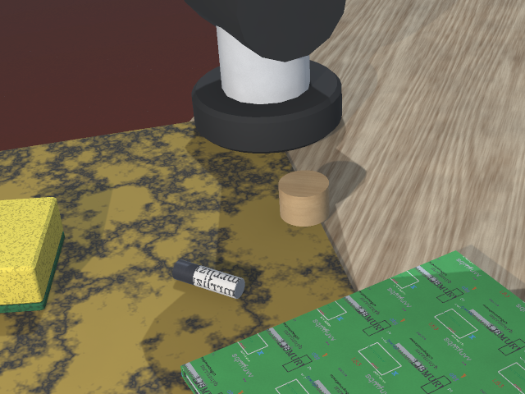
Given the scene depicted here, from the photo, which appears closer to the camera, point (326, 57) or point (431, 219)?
point (431, 219)

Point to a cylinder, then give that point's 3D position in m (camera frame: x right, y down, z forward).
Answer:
(303, 198), at (0.030, 0.001, 0.630)

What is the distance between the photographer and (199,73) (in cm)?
316.1

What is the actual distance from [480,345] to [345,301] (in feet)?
0.29

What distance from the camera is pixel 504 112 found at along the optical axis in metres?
0.78

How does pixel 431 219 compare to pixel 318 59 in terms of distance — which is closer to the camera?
pixel 431 219

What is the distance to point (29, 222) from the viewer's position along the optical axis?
1.980 feet

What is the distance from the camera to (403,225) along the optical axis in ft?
2.10

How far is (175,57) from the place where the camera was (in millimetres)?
3302

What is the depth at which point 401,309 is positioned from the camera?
54.3cm

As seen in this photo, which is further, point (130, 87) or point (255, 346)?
point (130, 87)

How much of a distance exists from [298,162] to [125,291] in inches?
8.20

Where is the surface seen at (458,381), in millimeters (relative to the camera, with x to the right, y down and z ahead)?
(111, 104, 488)

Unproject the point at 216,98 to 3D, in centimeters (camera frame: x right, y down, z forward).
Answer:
(-4.1, -8.6, 75.5)

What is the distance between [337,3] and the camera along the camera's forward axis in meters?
0.70

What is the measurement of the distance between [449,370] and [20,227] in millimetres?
304

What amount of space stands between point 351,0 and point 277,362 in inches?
25.20

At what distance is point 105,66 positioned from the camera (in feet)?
10.70
